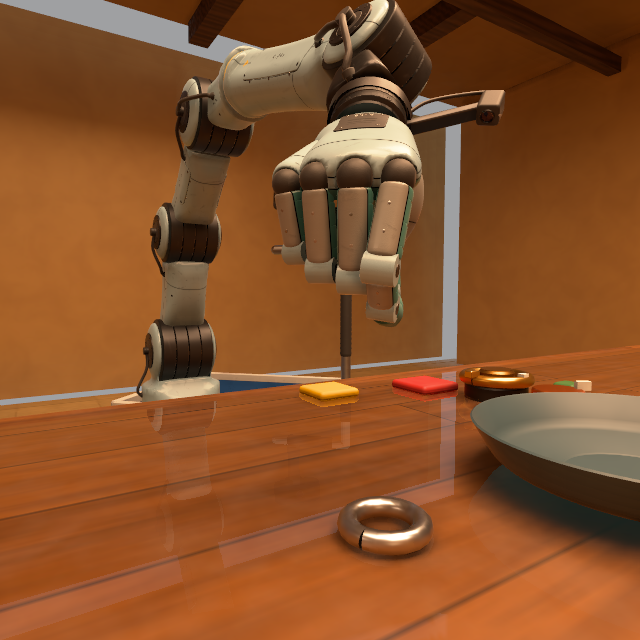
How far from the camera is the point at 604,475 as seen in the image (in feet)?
1.064

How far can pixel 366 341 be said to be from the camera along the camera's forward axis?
634.4cm

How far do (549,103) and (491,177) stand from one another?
99.0 cm

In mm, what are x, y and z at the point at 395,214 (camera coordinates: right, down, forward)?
(41, -57, 257)

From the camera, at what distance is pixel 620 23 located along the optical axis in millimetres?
4266

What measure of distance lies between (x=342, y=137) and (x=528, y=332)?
574.0cm

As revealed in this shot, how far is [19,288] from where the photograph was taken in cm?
423.6

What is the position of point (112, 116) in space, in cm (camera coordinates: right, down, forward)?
(-201.2, -197.4, 456.7)

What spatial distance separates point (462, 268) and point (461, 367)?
5441 mm

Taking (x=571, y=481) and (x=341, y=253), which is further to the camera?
(x=571, y=481)

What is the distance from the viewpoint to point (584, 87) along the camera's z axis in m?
4.862

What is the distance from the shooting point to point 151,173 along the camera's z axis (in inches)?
188.30

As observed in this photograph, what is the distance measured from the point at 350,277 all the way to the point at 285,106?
354mm

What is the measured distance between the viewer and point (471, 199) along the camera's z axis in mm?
6130

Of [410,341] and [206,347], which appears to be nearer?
[206,347]

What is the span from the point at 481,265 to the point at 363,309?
1.609 meters

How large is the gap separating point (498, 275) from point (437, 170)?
2.009 metres

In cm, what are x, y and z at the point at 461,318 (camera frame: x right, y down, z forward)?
(190.2, -2.0, 632.9)

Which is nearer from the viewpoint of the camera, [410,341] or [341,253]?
[341,253]

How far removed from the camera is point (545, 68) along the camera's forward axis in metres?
5.123

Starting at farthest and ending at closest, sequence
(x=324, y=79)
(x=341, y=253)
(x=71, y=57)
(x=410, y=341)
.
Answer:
(x=410, y=341)
(x=71, y=57)
(x=324, y=79)
(x=341, y=253)

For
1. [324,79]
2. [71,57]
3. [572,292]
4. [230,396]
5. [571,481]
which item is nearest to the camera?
[571,481]

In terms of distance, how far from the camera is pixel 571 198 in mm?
5011
